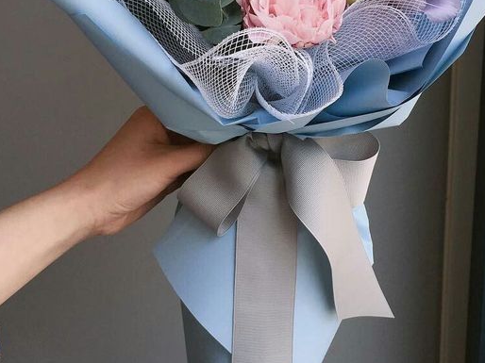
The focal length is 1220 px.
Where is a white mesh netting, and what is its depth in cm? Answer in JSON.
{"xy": [288, 65], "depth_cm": 84.7}
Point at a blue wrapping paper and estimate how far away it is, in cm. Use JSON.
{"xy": [192, 118], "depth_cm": 88.2}
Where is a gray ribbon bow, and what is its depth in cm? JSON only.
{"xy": [272, 235], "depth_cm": 94.7}
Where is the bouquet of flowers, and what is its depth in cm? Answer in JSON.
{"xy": [267, 23], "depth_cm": 82.2}
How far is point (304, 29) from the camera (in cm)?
82.8
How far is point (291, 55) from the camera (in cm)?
83.6
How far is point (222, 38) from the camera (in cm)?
84.9
